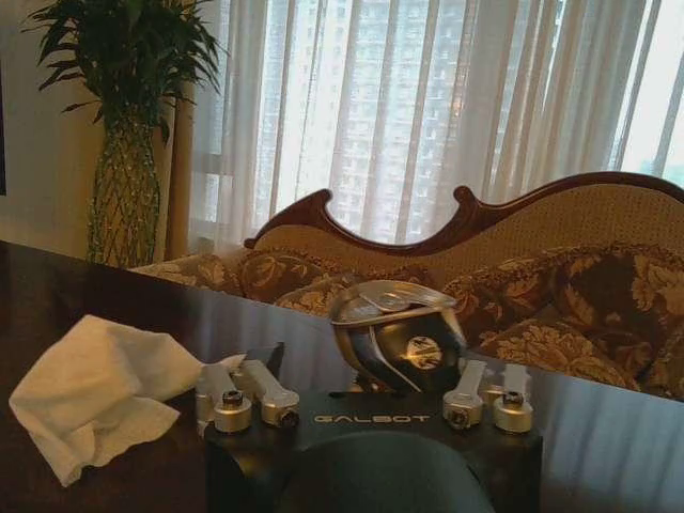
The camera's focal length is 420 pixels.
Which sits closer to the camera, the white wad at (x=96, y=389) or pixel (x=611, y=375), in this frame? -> The white wad at (x=96, y=389)
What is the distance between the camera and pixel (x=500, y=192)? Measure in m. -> 2.04 meters
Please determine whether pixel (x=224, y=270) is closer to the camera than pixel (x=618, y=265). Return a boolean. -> False
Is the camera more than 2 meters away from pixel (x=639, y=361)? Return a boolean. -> False
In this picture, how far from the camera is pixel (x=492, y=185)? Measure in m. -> 2.05 meters
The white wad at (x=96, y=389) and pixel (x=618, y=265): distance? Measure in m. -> 1.31 meters
